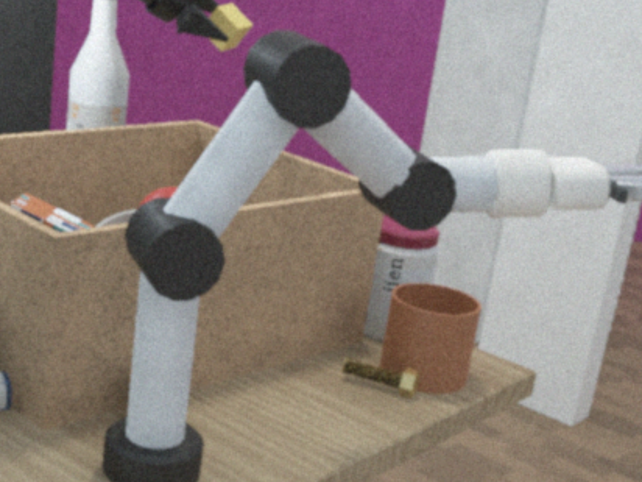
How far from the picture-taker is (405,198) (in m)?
0.924

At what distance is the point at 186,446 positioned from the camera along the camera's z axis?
34.16 inches

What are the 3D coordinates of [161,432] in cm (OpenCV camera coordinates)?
(-12.1, 14.6, 85.5)

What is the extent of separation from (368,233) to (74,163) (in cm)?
33.3

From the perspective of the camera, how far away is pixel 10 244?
927mm

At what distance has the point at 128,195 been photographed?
4.263 feet

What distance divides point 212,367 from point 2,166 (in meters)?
0.320

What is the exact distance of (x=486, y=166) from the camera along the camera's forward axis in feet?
3.119

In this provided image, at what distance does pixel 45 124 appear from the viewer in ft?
5.402

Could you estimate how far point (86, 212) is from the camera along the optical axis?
126.2cm

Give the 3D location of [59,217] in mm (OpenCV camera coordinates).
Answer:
(-252, -23, 1083)

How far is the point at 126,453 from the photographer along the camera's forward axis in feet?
2.782
